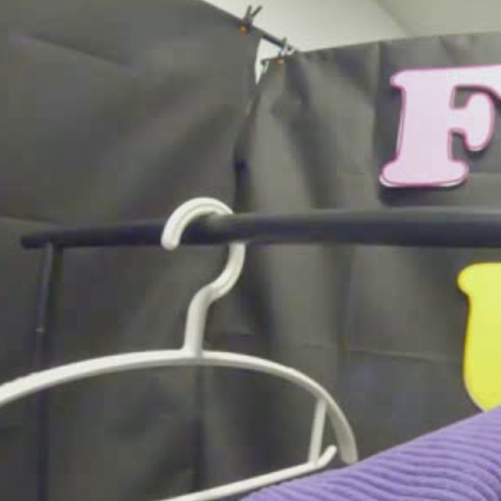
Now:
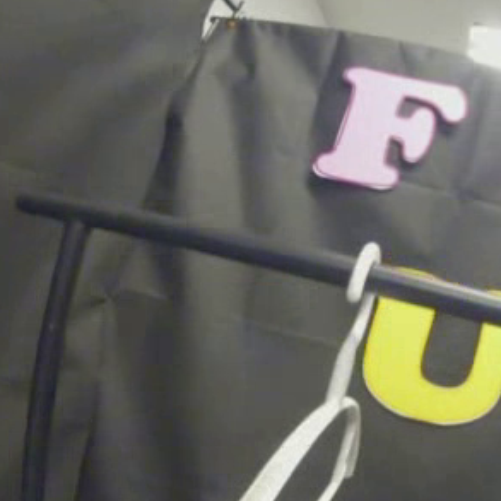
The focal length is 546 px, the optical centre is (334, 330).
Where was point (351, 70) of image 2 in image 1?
[398, 75]
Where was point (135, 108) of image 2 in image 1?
[200, 159]
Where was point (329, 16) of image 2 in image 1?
[418, 40]
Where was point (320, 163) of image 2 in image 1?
[386, 173]
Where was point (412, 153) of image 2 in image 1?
[476, 141]
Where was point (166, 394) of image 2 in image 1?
[265, 423]
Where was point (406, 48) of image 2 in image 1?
[447, 40]
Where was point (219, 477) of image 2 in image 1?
out of view
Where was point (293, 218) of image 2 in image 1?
hidden
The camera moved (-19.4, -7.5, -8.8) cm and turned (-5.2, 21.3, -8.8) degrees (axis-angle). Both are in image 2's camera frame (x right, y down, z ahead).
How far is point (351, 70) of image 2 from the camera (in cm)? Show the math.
Same point in image 1: (398, 75)
Lens distortion: too large to triangulate
Estimated depth ≈ 117.1 cm
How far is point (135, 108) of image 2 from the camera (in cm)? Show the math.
Same point in image 1: (200, 159)
Lens distortion: too large to triangulate
Estimated depth ≈ 101.9 cm
